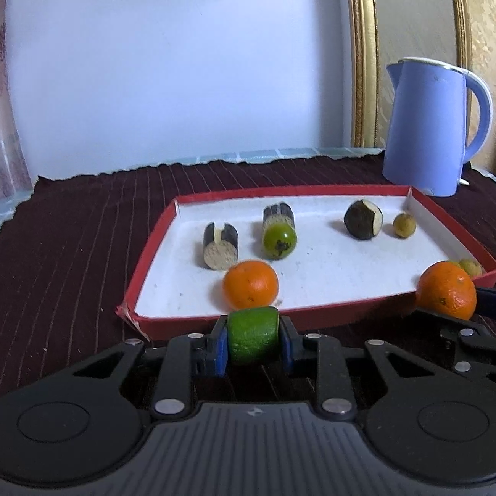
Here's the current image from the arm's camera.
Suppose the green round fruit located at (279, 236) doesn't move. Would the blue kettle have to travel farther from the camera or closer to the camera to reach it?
Closer.
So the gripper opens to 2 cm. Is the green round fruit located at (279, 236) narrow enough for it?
No.
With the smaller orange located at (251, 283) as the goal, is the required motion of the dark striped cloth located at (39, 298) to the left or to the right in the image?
Right.
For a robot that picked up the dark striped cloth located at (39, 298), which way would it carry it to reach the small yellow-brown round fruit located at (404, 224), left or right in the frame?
Right.
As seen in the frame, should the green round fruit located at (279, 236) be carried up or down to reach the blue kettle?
Up.
